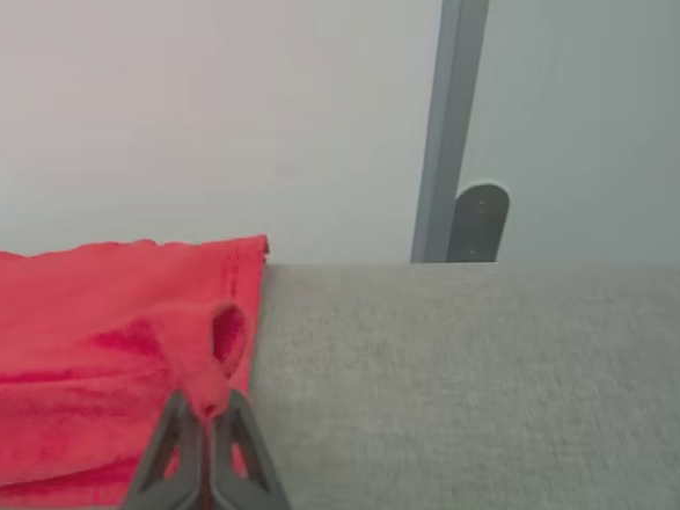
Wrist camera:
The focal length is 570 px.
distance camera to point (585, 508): 20.4cm
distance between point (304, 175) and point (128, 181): 14.1cm
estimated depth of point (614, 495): 20.9cm
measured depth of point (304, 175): 46.1cm
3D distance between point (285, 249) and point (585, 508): 33.7cm
